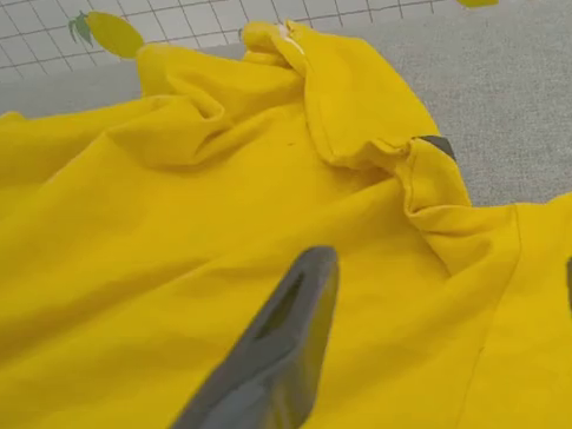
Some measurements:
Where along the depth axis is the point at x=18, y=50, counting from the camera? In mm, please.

1093

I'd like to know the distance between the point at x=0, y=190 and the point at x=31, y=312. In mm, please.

101

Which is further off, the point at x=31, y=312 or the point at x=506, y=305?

point at x=31, y=312

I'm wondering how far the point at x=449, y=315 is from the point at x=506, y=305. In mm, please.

19

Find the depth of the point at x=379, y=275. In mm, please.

211

